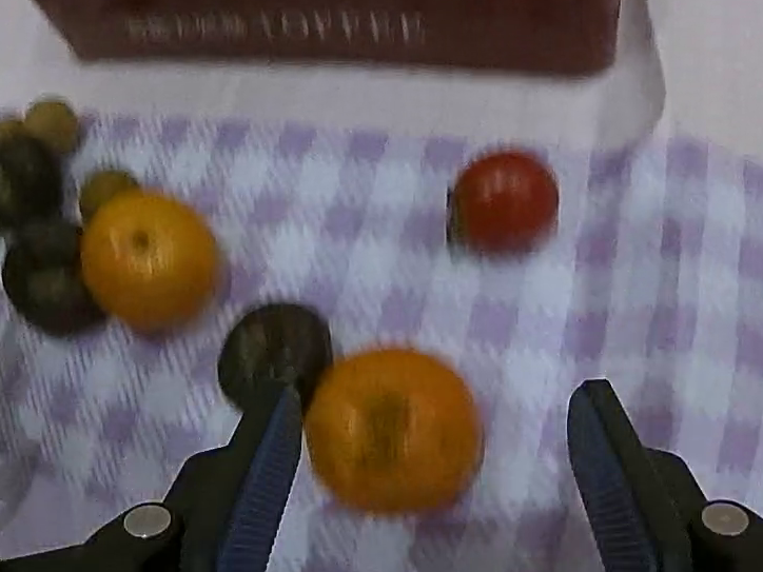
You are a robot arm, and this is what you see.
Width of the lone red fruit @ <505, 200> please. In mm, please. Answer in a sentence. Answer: A grasp on the lone red fruit @ <505, 200> requires a jaw opening of about 30 millimetres.
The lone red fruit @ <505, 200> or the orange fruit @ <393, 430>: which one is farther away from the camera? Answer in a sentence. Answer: Given the lone red fruit @ <505, 200> and the orange fruit @ <393, 430>, the farther one from the lens is the lone red fruit.
